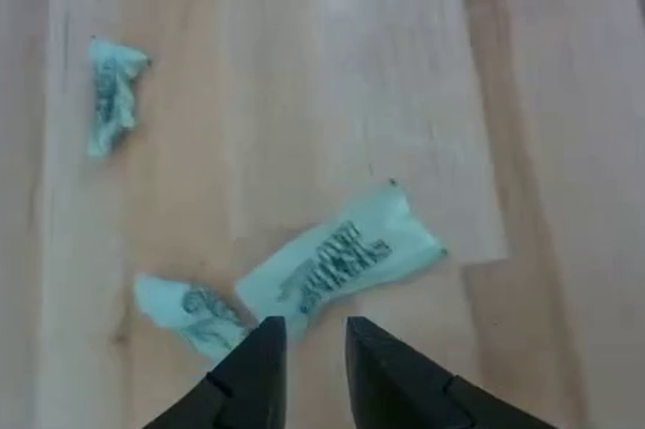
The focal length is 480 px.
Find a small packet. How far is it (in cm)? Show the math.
Position in the image: (373, 246)
Edge pixels: (253, 312), (415, 219)
Size in pixels = √((415 - 253)² + (312 - 219)²) = 187 px
Actual size ≈ 5.8 cm
Distance = focal length · actual size / size in pixels = 480 · 5.8 / 187 = 14.9 cm
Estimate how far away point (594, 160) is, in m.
0.128
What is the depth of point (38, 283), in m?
0.198
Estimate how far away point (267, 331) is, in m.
0.096
